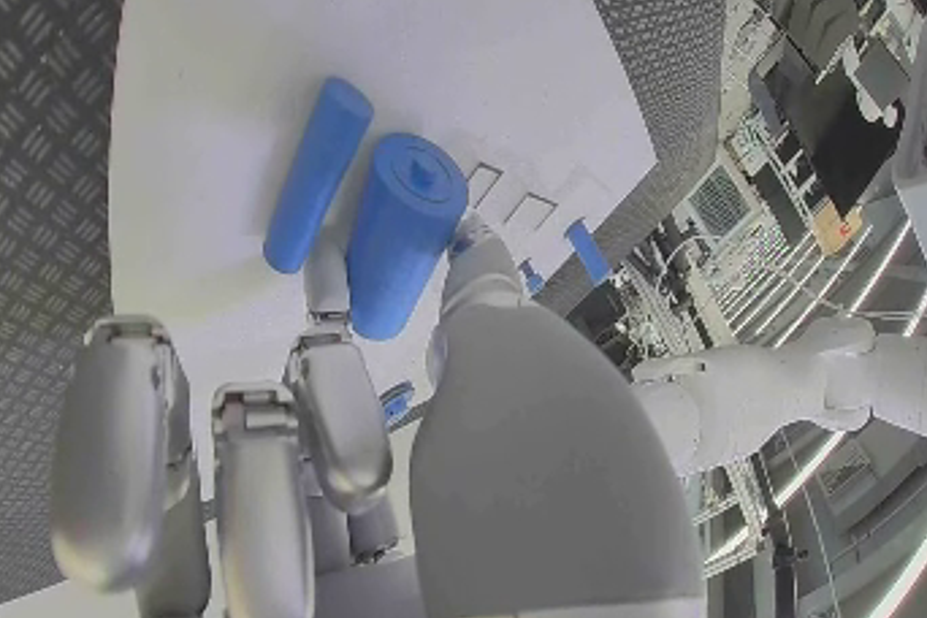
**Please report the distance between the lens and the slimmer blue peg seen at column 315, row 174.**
about 9 cm

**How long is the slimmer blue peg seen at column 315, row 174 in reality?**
about 5 cm

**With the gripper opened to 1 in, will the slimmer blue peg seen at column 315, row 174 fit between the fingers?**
yep

